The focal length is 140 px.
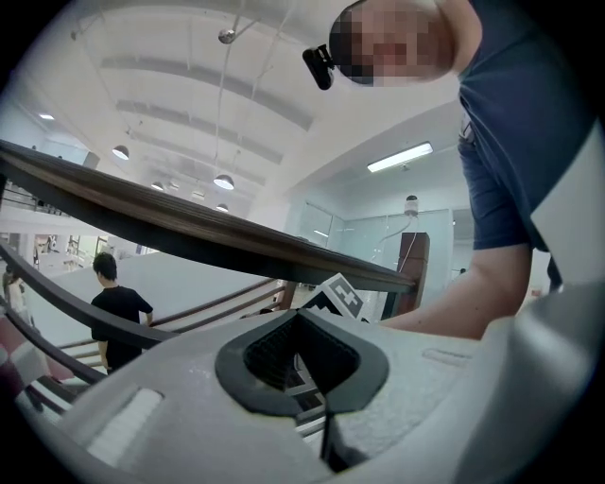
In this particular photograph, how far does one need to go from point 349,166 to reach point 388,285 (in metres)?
1.539

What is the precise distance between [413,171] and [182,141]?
249.40 inches

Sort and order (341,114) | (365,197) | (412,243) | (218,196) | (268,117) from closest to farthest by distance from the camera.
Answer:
(412,243), (341,114), (268,117), (365,197), (218,196)

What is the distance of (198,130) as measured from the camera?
2.779 metres

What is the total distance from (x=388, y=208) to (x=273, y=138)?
3.242 meters

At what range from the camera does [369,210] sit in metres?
3.224

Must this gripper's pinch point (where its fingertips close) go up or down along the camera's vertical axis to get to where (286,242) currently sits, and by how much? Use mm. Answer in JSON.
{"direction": "up", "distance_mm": 49}

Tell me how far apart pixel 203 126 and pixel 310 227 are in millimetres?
4002

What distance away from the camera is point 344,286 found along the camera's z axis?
185 mm

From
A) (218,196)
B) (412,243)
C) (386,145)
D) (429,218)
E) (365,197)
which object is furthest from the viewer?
(218,196)

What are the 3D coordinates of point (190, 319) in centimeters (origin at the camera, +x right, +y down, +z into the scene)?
(-125.9, 89.9, 124.1)

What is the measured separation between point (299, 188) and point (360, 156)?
4.046 feet

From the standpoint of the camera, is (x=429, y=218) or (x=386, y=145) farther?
(x=429, y=218)

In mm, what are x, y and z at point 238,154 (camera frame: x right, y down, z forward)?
(-1912, -2583, 3726)

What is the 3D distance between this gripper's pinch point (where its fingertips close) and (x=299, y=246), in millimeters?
136

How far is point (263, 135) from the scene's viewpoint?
10.117ft

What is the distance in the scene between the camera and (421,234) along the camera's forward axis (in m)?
0.637

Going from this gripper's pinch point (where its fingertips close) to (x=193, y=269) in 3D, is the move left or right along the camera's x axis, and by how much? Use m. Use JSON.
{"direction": "left", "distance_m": 1.207}

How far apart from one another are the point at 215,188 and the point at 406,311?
7.204 metres

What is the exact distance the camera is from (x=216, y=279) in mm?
1449

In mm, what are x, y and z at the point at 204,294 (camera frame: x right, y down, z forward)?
(-1099, 621, 1369)

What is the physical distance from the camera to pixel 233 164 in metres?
4.166

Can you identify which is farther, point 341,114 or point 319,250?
point 341,114

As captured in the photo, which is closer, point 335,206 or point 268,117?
point 268,117

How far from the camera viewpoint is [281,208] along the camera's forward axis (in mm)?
3340

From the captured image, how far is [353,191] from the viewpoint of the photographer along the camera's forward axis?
3.829 m

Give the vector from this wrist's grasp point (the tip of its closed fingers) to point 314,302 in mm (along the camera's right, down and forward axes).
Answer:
(6, 21, 48)
